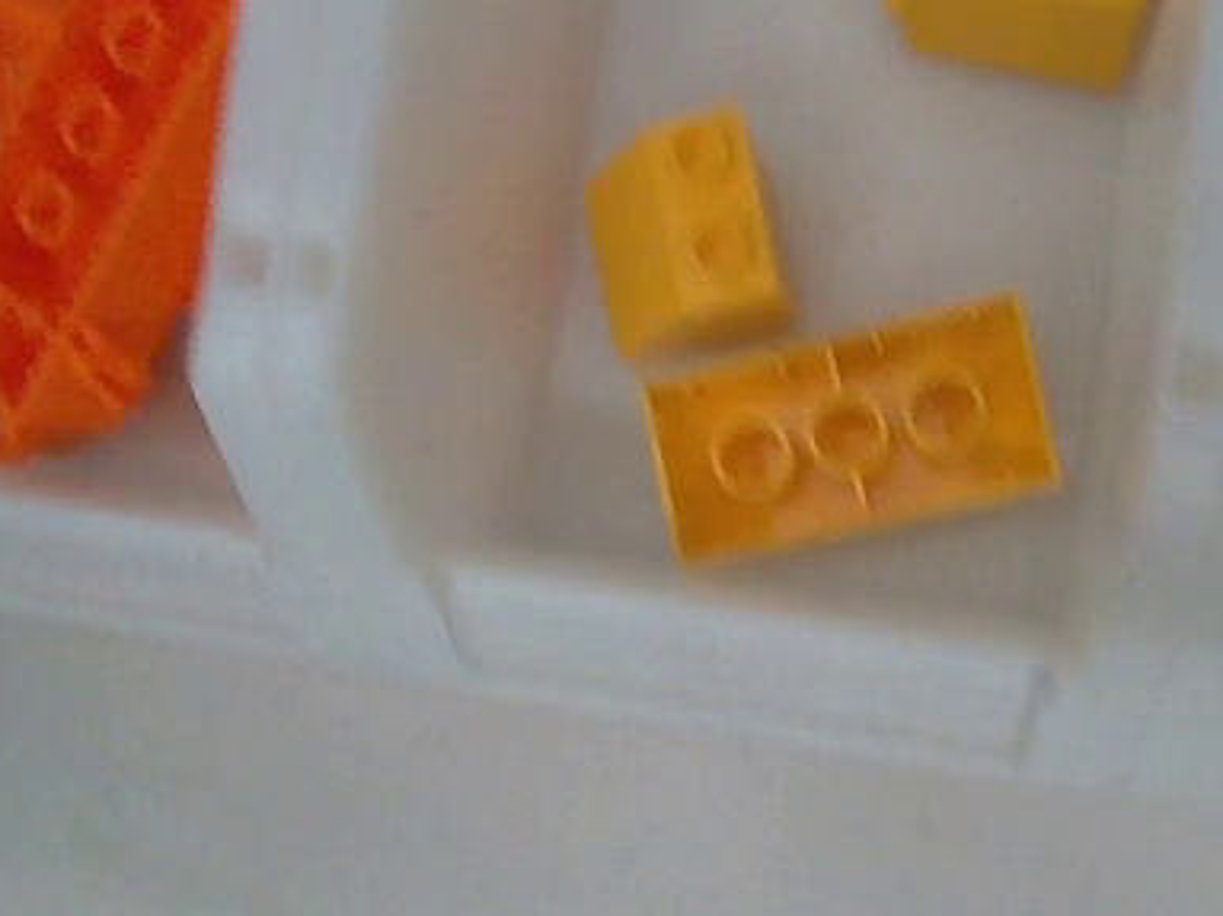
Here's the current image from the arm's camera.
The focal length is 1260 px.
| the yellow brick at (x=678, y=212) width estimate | 0.030 meters. |
